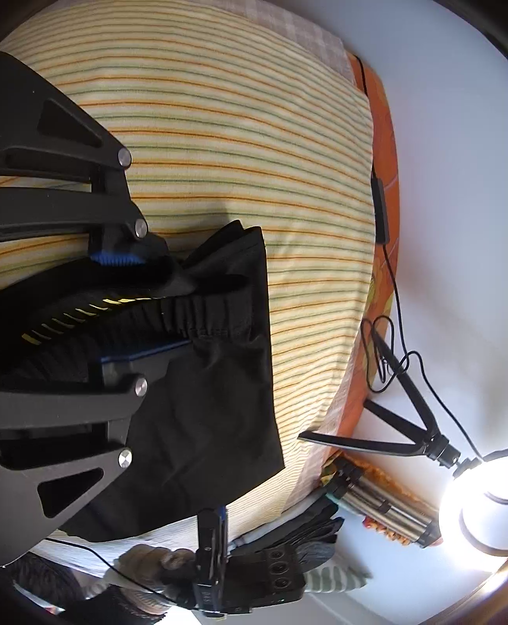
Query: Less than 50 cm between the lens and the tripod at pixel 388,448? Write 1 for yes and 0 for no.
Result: 1
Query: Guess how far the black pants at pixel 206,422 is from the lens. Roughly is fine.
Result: About 15 cm.
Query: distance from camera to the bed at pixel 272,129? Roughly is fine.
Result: 11 cm.
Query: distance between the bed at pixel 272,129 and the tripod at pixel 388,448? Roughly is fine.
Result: Somewhere around 30 cm.
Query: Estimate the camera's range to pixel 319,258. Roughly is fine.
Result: Looks like 16 cm.
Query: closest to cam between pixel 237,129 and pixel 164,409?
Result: Pixel 237,129 is nearer.
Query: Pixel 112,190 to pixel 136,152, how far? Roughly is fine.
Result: Just about 4 cm.
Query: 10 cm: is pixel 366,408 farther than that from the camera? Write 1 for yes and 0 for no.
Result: 1
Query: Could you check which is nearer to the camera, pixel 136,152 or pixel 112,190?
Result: Pixel 112,190, it seems.
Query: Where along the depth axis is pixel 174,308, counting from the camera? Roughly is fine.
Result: About 10 cm.
